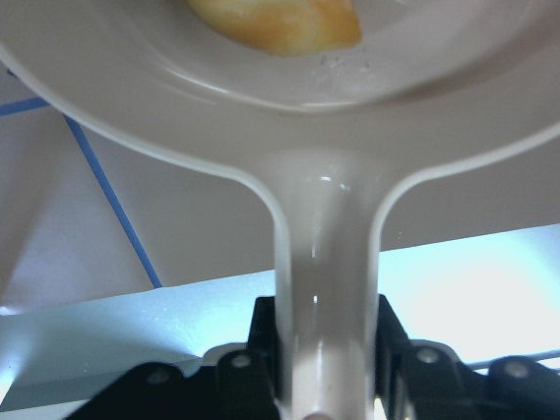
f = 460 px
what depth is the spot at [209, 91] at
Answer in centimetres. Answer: It's 18.7 centimetres away.
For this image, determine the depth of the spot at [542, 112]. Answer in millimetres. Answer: 144 millimetres or so.
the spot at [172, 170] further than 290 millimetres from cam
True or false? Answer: true
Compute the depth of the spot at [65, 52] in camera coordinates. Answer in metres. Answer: Its depth is about 0.157 metres.
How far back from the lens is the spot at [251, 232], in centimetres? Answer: That's 49.1 centimetres.
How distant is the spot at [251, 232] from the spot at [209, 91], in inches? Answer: About 12.3 inches.
